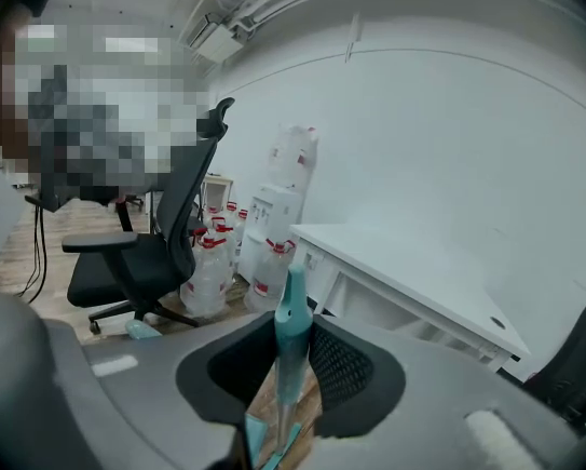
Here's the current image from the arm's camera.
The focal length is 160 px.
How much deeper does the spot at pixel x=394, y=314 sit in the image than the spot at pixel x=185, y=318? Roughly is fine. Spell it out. Twelve centimetres.
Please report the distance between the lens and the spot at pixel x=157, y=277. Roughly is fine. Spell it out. Fifty-three centimetres.
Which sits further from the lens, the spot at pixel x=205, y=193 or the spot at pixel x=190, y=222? The spot at pixel x=205, y=193.
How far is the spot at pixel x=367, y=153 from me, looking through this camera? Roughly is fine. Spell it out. Ninety-two centimetres.
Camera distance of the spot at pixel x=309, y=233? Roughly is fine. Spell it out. Fifty-six centimetres.
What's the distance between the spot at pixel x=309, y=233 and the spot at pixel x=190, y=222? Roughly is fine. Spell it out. One hundred thirteen centimetres.
